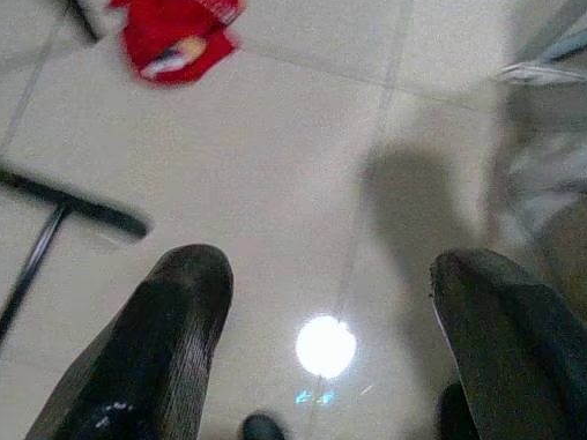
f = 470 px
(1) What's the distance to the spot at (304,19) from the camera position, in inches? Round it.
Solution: around 31 in
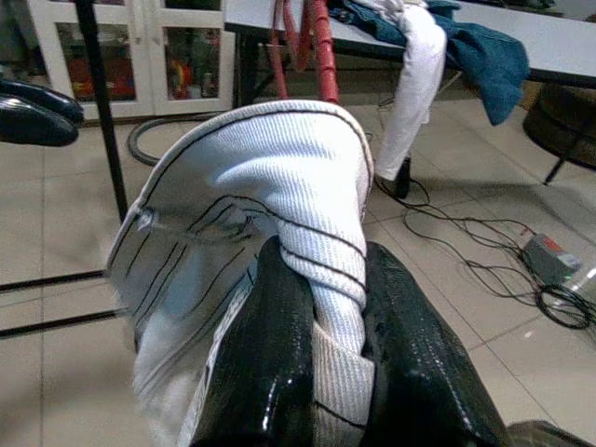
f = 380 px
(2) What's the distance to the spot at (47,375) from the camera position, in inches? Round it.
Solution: around 34 in
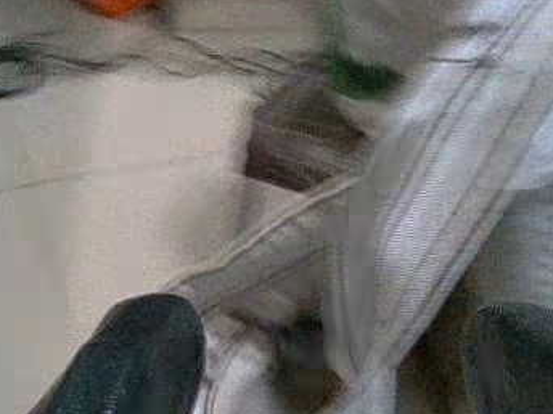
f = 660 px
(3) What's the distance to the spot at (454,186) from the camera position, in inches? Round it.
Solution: around 9 in
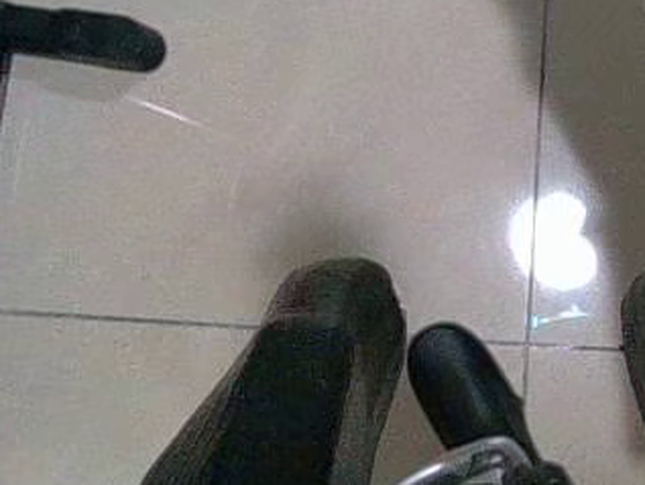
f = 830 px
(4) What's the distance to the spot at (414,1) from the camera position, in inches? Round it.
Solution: around 26 in
